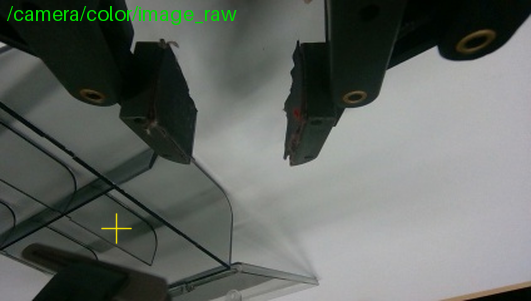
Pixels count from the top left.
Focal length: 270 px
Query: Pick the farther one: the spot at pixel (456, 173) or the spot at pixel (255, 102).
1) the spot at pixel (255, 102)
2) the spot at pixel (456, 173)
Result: 2) the spot at pixel (456, 173)
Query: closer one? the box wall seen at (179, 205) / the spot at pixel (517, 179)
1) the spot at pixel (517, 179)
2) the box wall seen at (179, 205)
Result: 2) the box wall seen at (179, 205)
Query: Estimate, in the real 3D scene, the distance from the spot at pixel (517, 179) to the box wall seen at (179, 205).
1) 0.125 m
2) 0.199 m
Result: 2) 0.199 m
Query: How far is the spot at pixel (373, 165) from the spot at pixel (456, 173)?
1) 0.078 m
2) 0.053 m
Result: 2) 0.053 m
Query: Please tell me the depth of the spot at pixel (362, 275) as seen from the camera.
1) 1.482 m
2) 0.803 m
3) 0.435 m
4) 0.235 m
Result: 4) 0.235 m
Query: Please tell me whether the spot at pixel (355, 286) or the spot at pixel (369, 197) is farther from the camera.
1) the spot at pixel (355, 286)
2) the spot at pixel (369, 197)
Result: 1) the spot at pixel (355, 286)
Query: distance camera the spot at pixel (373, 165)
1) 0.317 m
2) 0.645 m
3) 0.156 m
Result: 3) 0.156 m
